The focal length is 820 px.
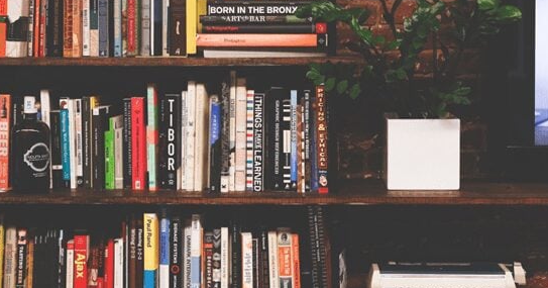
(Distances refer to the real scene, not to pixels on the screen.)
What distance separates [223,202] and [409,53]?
23.6 inches

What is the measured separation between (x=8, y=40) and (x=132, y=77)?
1.29 ft

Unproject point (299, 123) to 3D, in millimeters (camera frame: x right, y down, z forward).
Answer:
(66, -53, 2132)

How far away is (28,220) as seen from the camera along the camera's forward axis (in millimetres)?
2442

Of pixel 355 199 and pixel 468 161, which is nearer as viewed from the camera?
pixel 355 199

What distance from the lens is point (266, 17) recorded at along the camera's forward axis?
2.08 meters

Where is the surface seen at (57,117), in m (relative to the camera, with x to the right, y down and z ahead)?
(-0.58, -0.07, 2.21)

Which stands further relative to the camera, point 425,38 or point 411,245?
point 411,245

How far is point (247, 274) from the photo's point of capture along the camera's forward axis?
217 centimetres

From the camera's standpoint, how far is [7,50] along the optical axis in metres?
2.16

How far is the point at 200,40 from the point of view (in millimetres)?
2096

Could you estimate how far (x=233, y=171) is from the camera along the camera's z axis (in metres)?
2.15

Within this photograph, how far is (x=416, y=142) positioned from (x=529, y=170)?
36 centimetres

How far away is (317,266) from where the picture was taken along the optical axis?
207cm

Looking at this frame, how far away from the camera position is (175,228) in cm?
216

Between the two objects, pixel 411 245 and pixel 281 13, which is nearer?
pixel 281 13

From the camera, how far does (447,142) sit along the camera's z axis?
2095 millimetres

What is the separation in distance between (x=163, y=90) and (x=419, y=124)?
0.79m

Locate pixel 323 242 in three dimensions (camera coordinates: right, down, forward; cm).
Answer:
(13, 25, 207)

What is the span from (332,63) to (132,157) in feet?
1.93

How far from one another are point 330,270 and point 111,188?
62cm
